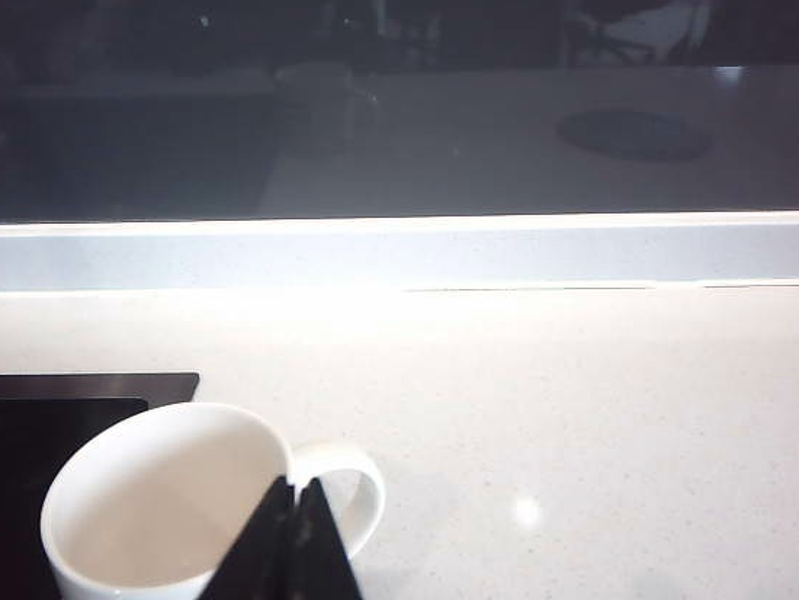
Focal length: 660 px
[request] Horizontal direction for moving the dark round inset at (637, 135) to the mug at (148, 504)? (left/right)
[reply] Left.
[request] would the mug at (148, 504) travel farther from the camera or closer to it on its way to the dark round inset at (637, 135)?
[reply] Farther.
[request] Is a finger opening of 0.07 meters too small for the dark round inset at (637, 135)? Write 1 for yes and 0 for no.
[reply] 0
